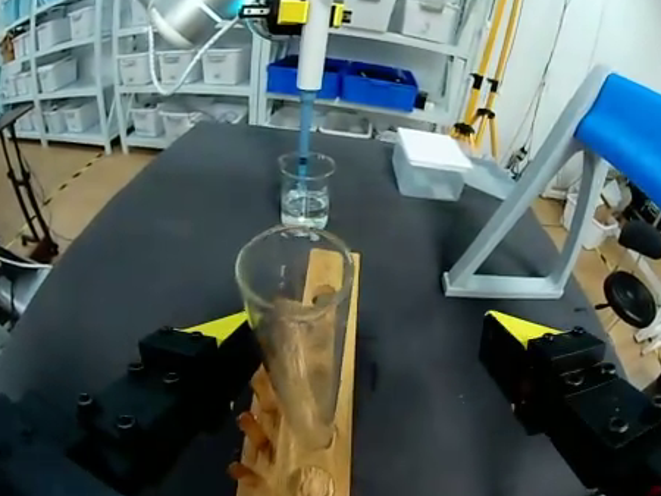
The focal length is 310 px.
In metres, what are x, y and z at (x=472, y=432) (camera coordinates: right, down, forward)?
(0.108, 0.158, 0.204)

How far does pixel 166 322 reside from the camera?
263 millimetres

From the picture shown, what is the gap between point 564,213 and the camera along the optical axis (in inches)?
69.68

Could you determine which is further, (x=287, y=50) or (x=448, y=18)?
(x=287, y=50)

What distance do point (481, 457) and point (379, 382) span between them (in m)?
0.110

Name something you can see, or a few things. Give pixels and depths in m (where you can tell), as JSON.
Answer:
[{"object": "white box", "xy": [431, 165], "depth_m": 0.422}, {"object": "clear test tube", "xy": [297, 320]}, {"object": "rack", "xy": [322, 452], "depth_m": 0.128}]

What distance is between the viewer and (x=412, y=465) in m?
0.186

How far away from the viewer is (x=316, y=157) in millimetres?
356

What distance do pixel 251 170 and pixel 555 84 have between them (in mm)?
2518

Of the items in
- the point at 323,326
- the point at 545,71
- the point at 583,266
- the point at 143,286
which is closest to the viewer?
the point at 323,326

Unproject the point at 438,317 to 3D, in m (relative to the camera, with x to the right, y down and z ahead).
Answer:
(0.107, 0.073, 0.296)

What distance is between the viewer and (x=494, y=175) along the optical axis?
18.41 inches

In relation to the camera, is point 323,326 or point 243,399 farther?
point 243,399

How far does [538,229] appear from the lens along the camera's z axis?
1.388ft

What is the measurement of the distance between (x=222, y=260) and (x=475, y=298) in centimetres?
28.2

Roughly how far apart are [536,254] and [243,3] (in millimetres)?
610

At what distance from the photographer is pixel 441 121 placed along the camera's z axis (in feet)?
5.304

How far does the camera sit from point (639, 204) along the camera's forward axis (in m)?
1.729
